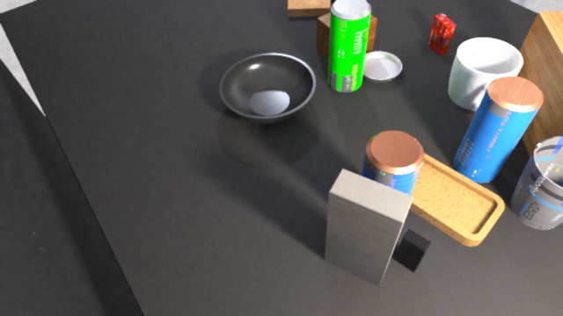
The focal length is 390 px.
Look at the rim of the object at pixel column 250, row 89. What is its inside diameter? 13.4 cm
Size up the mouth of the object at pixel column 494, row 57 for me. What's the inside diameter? 7.6 cm
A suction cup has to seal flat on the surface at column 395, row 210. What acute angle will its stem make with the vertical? 0 deg
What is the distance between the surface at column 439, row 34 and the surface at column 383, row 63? 9.8 cm
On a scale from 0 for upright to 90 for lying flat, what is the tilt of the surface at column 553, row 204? 6 deg
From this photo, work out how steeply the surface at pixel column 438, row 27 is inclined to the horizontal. 90 deg
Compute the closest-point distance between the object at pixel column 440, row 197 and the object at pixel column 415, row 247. 5.2 cm
